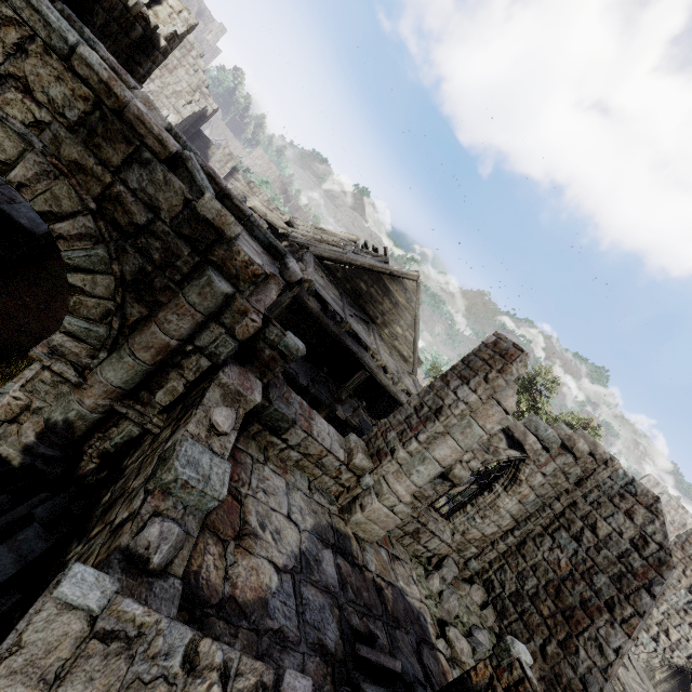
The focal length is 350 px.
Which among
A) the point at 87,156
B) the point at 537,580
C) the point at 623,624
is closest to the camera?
the point at 87,156

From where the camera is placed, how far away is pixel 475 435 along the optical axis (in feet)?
24.8

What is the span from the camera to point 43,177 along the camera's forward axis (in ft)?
12.3

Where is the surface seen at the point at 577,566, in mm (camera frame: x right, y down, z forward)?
(6007, 5699, 8961)

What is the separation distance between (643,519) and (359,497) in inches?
289

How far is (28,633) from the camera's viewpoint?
6.39 feet

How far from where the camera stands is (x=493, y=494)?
985cm

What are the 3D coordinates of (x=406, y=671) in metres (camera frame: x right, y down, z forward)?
(1.01, 5.47, 5.80)

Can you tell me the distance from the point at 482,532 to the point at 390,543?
305cm

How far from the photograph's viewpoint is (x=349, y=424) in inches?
591

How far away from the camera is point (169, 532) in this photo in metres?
3.39

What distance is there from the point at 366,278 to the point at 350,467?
9.19 metres

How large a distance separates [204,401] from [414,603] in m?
6.79

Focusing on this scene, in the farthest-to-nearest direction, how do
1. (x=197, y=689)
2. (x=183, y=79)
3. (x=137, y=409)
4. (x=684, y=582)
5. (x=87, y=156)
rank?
(x=183, y=79), (x=684, y=582), (x=137, y=409), (x=87, y=156), (x=197, y=689)

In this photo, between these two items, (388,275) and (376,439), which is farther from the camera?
(388,275)

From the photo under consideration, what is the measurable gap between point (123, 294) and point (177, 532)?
2.93 meters

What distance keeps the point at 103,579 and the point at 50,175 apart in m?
4.01

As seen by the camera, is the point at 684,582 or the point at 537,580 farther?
the point at 684,582

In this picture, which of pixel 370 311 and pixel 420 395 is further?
pixel 370 311

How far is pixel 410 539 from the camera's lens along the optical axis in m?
9.45

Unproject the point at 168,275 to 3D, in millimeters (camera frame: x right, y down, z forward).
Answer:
(-2283, -909, 4441)

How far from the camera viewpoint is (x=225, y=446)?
15.6 feet

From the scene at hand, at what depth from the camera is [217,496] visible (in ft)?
13.0
